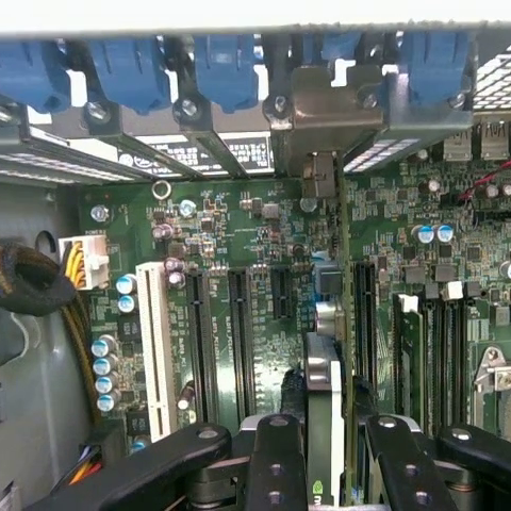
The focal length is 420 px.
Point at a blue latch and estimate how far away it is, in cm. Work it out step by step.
Pixel: (226, 70)
Opposite edges: (197, 75), (253, 70)
Size in pixels = √((253 - 197)² + (75 - 70)²) = 56 px
Actual size ≈ 1.1 cm
Depth = focal length × actual size / size in pixels = 420 × 1.1 / 56 = 8.3 cm
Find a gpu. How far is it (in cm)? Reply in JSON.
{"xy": [325, 382], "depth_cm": 13.2}
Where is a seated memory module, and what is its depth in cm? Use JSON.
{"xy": [410, 352], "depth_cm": 19.7}
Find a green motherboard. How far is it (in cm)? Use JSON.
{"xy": [243, 234], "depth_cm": 20.6}
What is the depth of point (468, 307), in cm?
21.3
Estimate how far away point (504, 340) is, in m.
0.218
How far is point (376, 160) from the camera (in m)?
0.154
